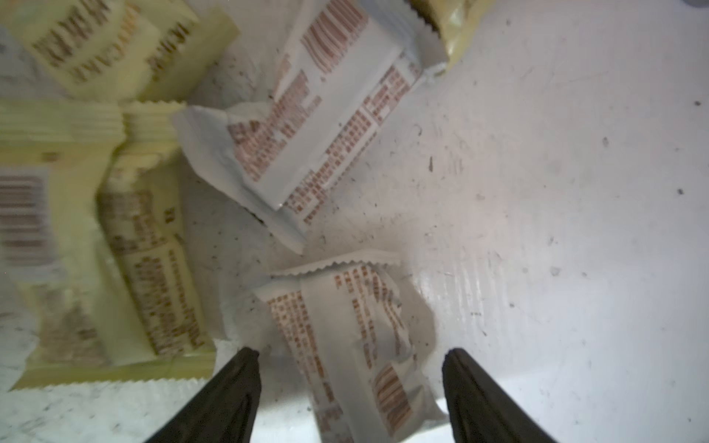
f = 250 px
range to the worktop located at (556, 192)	10cm
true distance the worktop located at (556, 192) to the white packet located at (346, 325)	10cm
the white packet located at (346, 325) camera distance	8cm
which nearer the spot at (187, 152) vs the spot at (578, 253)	the spot at (187, 152)
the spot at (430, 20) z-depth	7cm
